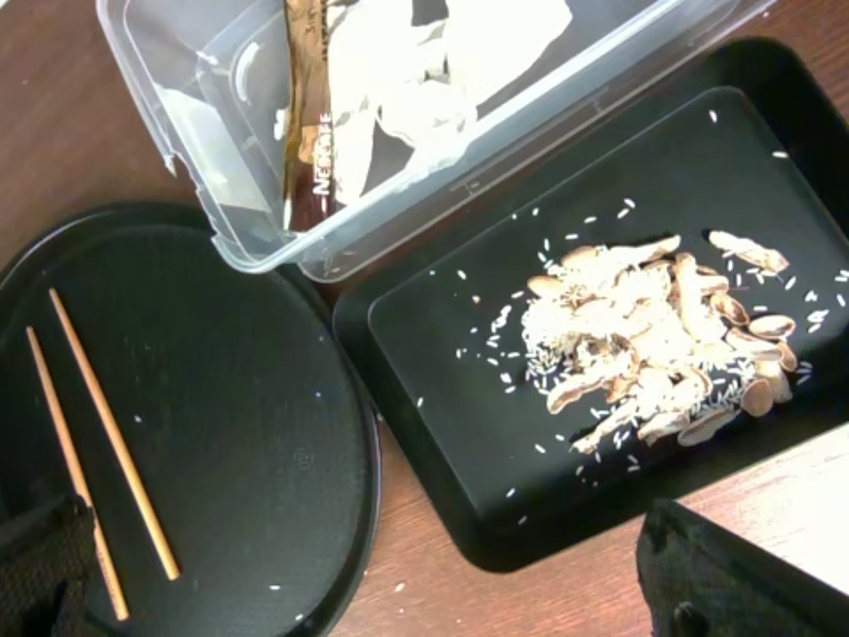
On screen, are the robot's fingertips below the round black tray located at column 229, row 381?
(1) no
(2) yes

2

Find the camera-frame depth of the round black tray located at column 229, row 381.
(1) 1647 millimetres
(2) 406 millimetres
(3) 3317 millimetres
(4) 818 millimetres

2

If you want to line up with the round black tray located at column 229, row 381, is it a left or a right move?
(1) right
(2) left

2

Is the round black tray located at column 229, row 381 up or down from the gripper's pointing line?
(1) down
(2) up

1

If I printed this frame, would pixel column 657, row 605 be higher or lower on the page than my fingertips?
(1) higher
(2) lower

2

